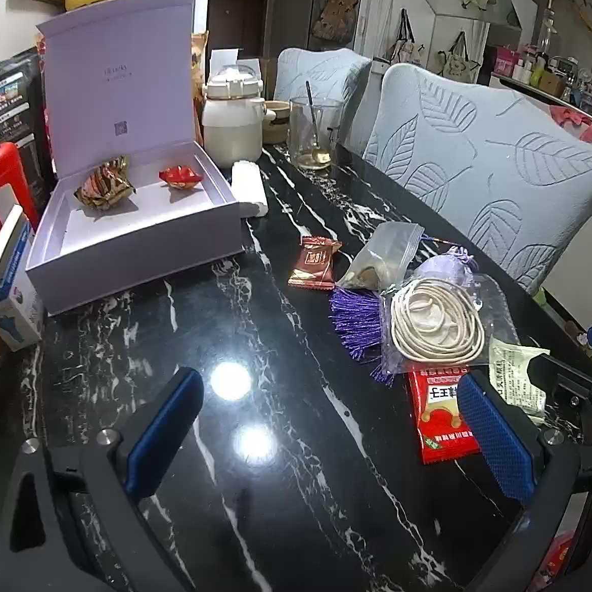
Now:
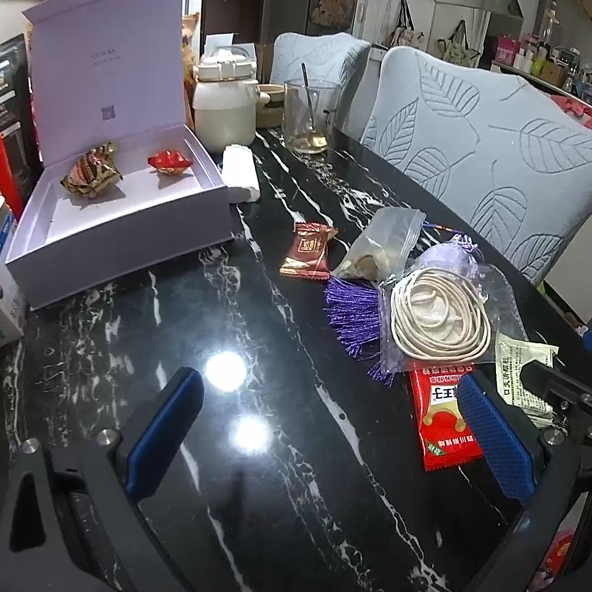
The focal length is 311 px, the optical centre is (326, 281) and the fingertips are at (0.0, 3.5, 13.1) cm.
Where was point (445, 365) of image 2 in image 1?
[442, 366]
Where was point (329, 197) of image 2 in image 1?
[333, 212]
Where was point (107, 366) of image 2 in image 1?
[126, 369]
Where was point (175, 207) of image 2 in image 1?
[187, 221]
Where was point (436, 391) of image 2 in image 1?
[433, 391]
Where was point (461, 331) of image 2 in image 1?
[456, 336]
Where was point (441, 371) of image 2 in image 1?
[438, 373]
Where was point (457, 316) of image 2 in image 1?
[453, 322]
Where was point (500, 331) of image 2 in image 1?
[493, 336]
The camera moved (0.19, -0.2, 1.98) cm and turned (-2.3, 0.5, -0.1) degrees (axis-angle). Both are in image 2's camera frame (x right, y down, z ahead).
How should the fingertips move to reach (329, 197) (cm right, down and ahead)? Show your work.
Match in image 1: (333, 212)
Lens distortion: small
Without the rotation = (333, 212) rotated by (2.3, -0.5, 0.1) degrees = (330, 199)
Shift in y = 199 - 197 = 2 px, too small to triangulate
Depth by eye ≈ 36.1 cm
Right of the camera ≈ 0.3 cm
Down from the camera ≈ -10.0 cm
Offset = (right, down, depth) - fingertips = (0.3, -10.0, 36.1) - (0.0, 3.5, 13.1) = (0.3, -13.5, 23.0) cm
Between the fingers? no
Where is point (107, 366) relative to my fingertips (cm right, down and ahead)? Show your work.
Match in image 1: (126, 369)
Lens distortion: too large to triangulate
Depth by eye ≈ 17.5 cm
Right of the camera ≈ -15.6 cm
Down from the camera ≈ 6.1 cm
Offset = (right, down, depth) - fingertips = (-15.6, 6.1, 17.5) - (0.0, 3.5, 13.1) = (-15.6, 2.6, 4.4) cm
Between the fingers? no
